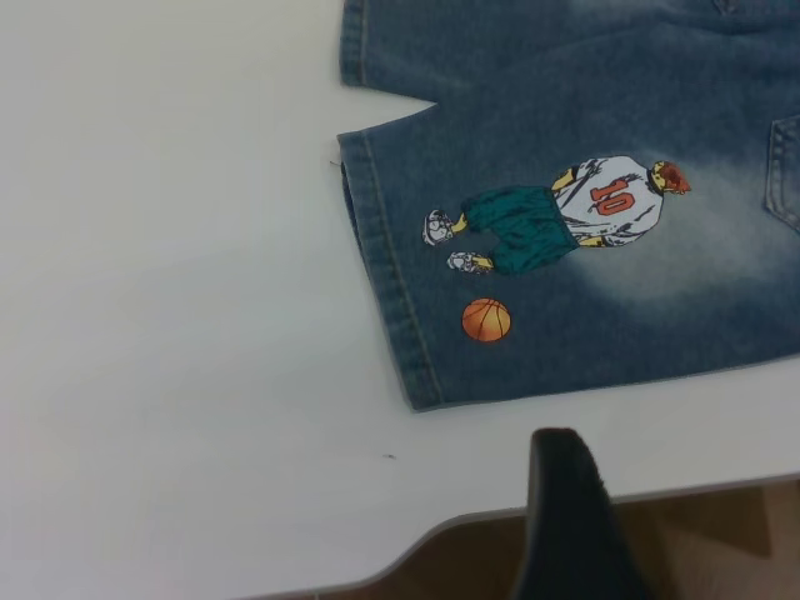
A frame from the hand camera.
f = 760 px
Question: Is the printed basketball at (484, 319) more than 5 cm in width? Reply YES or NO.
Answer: NO

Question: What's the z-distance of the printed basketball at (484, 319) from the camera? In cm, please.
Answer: roughly 42.7 cm

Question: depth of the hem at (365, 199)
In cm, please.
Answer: roughly 47.5 cm

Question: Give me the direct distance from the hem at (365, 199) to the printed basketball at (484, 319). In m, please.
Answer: roughly 0.112 m

